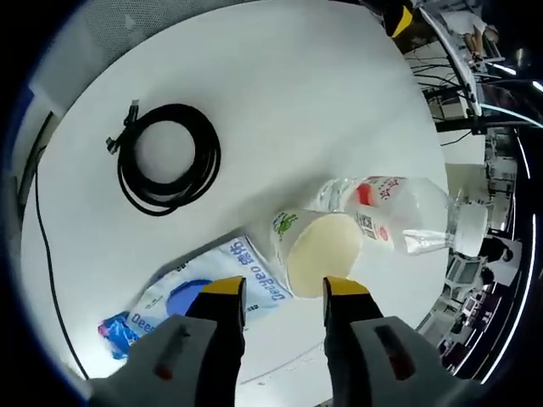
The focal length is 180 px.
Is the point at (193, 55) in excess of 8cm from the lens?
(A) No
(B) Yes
(B)
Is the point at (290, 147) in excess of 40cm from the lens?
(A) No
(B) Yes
(A)
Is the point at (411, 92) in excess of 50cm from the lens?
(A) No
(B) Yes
(A)
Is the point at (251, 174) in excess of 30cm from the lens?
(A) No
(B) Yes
(A)
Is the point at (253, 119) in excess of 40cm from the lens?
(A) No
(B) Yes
(A)
